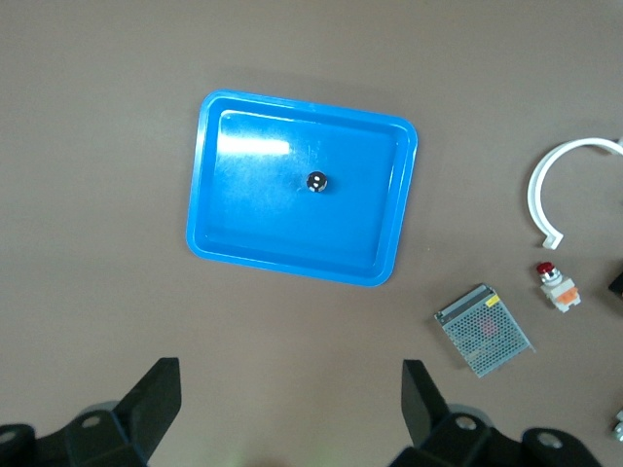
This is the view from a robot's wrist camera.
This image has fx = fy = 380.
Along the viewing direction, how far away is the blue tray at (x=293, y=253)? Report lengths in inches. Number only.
24.7
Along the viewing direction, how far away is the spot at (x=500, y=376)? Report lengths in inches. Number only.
25.5
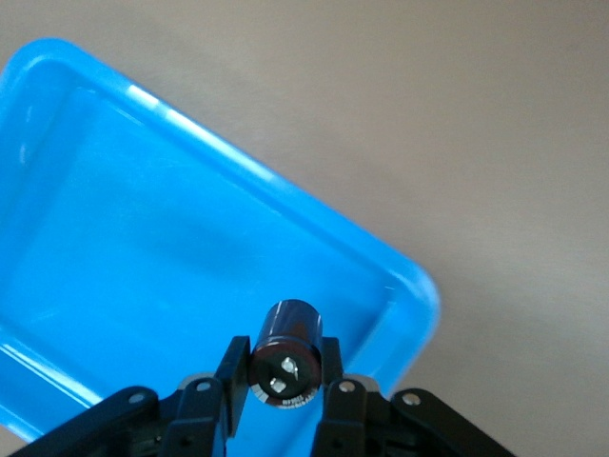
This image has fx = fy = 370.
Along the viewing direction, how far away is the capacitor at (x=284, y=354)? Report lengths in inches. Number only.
5.7
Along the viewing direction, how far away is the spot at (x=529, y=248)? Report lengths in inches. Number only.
10.2
